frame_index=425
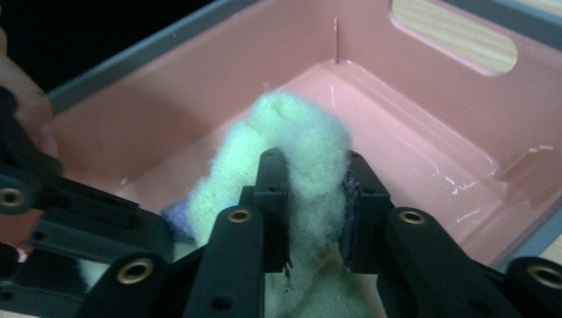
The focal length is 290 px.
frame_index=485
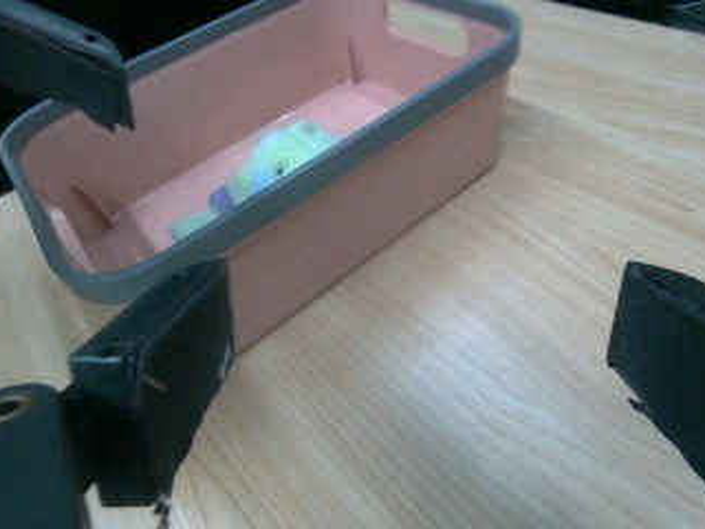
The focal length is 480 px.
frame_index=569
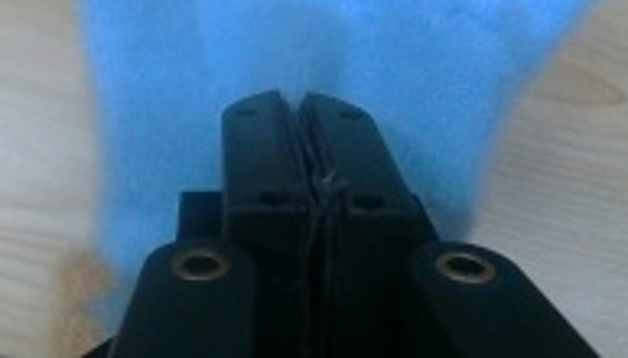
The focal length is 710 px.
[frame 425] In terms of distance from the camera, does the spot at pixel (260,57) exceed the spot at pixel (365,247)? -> yes
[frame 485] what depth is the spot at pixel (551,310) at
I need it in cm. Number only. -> 24
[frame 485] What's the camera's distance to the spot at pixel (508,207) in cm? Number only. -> 29
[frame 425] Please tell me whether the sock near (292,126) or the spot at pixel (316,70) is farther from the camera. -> spot at pixel (316,70)
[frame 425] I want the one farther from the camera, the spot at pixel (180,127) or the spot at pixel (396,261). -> spot at pixel (180,127)
